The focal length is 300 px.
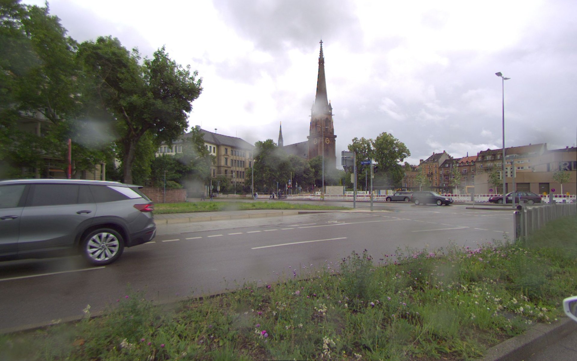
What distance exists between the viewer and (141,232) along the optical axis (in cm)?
608

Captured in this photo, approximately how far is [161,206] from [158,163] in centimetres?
5681

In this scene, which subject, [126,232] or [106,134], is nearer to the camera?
[126,232]

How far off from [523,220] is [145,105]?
18961mm

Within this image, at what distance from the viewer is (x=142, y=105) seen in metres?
18.6

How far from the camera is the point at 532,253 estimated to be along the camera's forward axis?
599cm

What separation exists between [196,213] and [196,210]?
1580mm

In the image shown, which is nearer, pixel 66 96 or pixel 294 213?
pixel 294 213

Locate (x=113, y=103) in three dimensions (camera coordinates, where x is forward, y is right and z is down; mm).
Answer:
(18856, -11270, -4878)

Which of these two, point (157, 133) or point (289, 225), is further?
point (157, 133)

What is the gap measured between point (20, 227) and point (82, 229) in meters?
0.89

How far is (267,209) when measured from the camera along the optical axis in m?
16.4

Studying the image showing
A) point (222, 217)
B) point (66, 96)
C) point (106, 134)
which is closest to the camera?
point (222, 217)

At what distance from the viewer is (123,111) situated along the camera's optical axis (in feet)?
70.2

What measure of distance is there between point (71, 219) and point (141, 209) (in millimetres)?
1180

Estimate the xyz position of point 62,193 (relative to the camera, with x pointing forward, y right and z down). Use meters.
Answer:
(5.75, -4.43, 0.21)

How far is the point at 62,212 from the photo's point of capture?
5.45 metres

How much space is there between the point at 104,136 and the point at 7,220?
1134 inches

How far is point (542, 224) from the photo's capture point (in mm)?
6835

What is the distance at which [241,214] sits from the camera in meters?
15.3

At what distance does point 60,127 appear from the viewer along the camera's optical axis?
91.3 feet

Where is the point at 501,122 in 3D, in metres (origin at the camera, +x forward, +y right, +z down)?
(29.31, 20.86, -5.70)

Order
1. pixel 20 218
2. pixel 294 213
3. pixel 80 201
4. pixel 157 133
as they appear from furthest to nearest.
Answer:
pixel 157 133, pixel 294 213, pixel 80 201, pixel 20 218
